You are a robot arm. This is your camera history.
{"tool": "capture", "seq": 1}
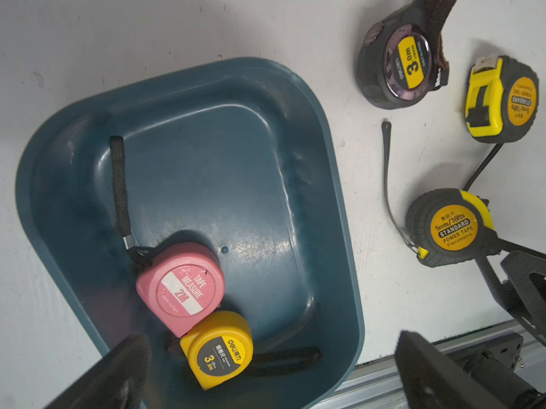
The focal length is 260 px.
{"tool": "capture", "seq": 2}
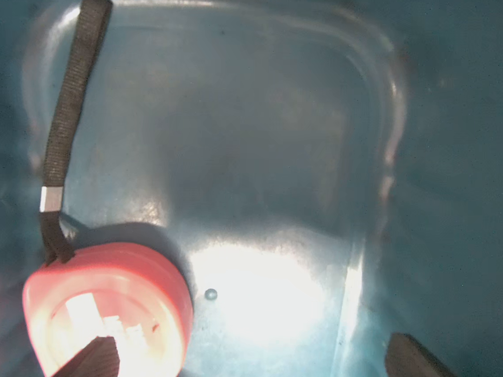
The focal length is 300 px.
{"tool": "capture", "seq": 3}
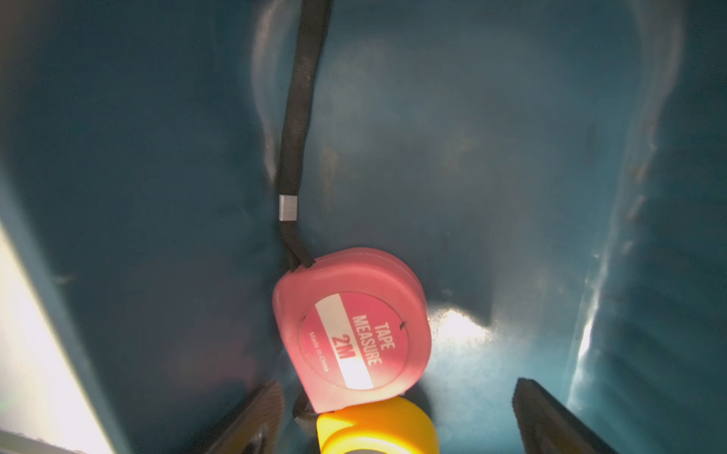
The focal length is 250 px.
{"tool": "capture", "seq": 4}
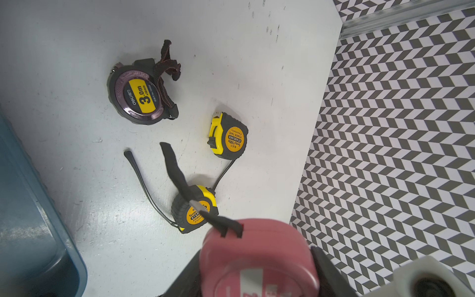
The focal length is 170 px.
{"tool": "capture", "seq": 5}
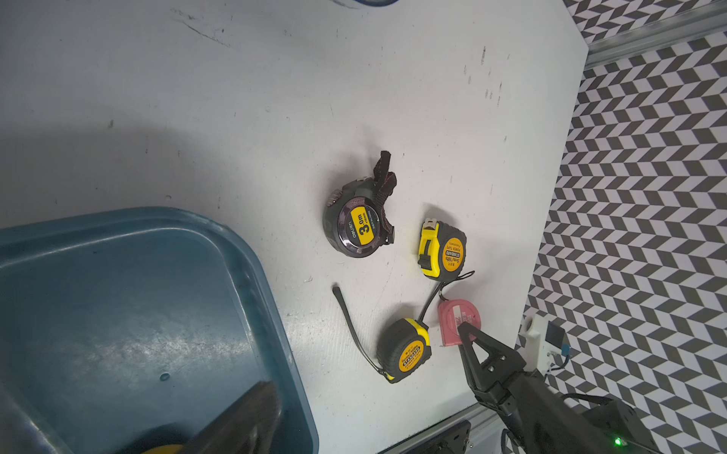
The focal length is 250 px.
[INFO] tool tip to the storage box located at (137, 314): 201 millimeters
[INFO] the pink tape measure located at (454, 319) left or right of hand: right
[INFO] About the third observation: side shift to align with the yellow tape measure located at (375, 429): left: 2 millimeters
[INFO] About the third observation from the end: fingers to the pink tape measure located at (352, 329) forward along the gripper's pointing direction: 16 millimeters
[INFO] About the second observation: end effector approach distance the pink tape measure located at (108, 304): 26 millimeters
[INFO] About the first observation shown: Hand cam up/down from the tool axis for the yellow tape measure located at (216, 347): down
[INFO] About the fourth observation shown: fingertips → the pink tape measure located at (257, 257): 31 millimeters
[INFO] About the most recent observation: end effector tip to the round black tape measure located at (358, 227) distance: 164 millimeters
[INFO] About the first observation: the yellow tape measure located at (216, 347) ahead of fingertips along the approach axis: 81 millimeters
